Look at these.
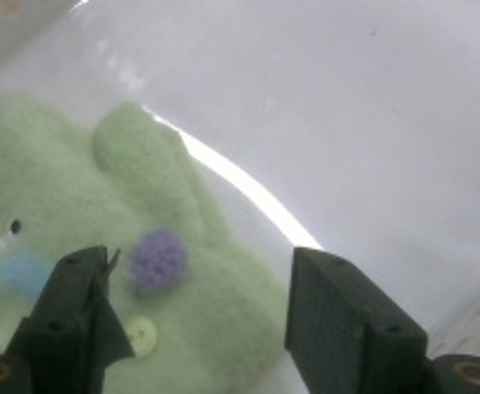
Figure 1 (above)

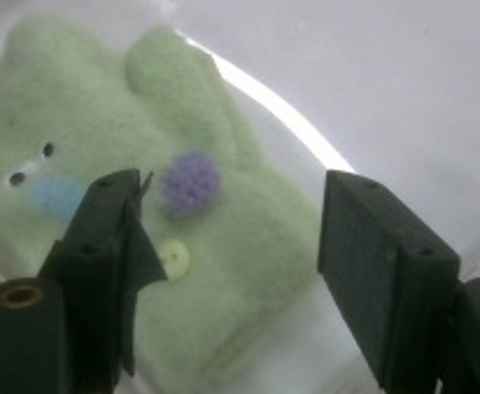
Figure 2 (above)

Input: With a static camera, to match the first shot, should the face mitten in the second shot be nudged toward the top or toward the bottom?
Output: toward the bottom
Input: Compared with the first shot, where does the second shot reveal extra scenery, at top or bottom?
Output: bottom
